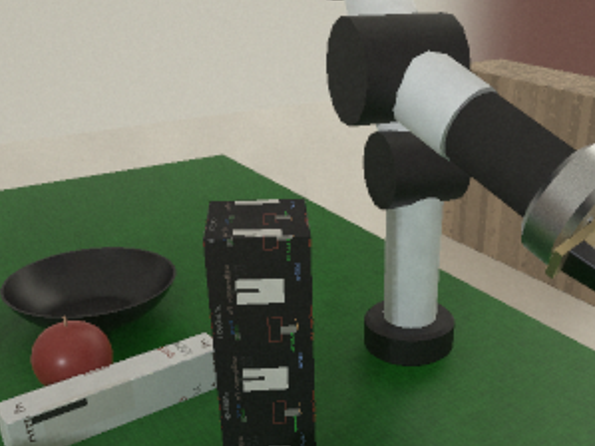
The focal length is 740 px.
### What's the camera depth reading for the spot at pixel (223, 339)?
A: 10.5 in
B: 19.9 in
B

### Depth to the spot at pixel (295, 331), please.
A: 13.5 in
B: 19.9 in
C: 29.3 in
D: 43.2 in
B

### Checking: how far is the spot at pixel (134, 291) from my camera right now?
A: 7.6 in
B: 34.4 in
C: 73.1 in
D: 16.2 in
B

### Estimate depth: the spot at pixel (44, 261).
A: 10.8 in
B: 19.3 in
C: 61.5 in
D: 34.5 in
D

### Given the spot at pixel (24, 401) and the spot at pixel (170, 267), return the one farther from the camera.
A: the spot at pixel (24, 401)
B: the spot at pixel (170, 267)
B

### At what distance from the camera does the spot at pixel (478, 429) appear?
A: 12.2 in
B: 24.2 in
B

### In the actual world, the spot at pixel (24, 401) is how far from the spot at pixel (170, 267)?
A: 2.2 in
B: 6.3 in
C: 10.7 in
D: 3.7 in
C

